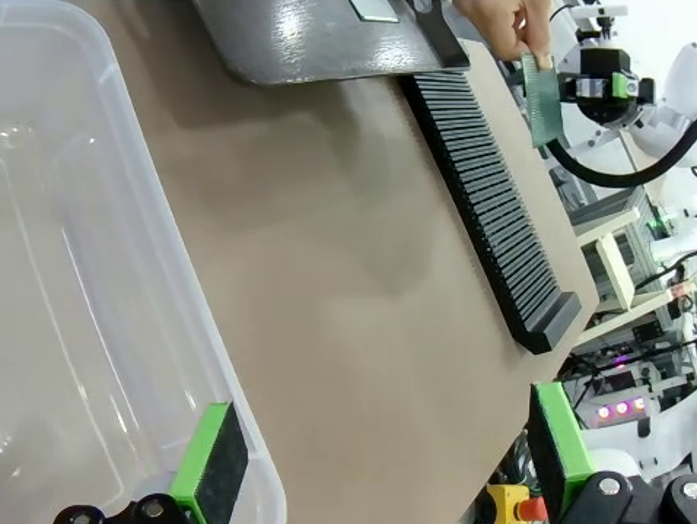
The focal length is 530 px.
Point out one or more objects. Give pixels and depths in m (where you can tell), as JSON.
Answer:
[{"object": "tray", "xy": [263, 31], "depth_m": 0.417}, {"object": "rack", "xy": [489, 199], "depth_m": 0.738}, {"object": "clear box", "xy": [31, 266]}]

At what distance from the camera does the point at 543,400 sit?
119 mm

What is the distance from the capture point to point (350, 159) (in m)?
0.568

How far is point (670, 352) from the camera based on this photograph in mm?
2347

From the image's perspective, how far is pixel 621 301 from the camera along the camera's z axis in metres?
1.948

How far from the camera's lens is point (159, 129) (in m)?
0.402

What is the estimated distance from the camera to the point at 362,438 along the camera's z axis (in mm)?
450

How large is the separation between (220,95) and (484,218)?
40.3 centimetres

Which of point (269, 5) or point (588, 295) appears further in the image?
point (588, 295)

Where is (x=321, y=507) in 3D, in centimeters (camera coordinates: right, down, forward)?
(-2.2, 19.6, 39.2)

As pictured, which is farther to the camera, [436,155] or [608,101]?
[436,155]

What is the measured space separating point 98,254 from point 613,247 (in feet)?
7.038

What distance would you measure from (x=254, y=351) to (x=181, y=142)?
17.9 centimetres

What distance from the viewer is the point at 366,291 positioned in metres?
0.519

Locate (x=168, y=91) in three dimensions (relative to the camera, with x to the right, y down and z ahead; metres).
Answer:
(-0.154, -0.145, 0.419)

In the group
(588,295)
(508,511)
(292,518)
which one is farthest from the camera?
(588,295)

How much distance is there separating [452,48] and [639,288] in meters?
2.015

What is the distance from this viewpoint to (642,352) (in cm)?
243.0
